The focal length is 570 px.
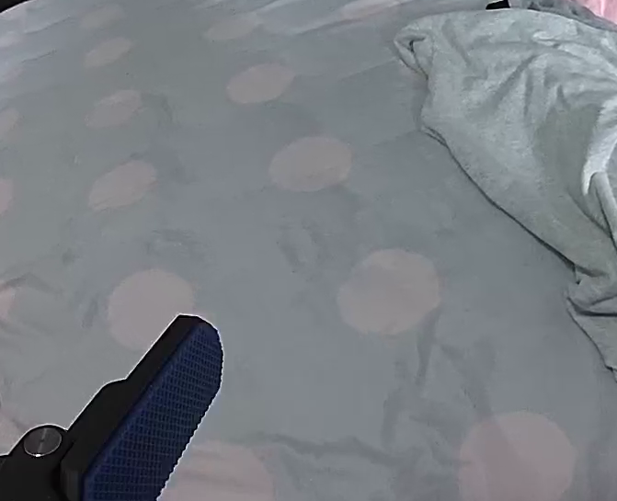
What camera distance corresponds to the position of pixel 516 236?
15.39 inches

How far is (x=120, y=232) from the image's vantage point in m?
0.479

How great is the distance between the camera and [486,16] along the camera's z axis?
0.522 metres

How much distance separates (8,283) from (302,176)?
0.290 meters

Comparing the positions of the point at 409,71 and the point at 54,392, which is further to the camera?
the point at 409,71

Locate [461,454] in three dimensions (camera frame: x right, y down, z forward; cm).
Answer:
(8.0, 11.9, 30.3)

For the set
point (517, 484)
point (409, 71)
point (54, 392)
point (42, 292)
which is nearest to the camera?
point (517, 484)

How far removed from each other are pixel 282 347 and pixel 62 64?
572 mm

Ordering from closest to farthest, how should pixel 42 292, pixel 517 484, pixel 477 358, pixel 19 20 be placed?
pixel 517 484 < pixel 477 358 < pixel 42 292 < pixel 19 20

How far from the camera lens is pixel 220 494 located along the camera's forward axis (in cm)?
32.0

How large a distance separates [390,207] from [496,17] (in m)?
0.247

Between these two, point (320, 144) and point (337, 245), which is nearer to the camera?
point (337, 245)

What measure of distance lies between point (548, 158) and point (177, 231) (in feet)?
1.008

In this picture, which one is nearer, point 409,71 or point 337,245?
point 337,245

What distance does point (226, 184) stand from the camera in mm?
491

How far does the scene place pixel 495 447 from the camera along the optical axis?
0.300 metres

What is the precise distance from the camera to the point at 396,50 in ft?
1.882

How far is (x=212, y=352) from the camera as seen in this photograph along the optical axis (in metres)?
0.118

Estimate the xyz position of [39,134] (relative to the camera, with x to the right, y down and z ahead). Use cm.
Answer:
(-32.7, -11.9, 61.1)

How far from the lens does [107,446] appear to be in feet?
0.270

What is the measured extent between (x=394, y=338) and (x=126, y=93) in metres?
0.446

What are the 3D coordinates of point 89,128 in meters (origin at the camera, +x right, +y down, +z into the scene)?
(-0.252, -0.124, 0.596)

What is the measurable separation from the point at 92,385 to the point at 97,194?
0.204 meters
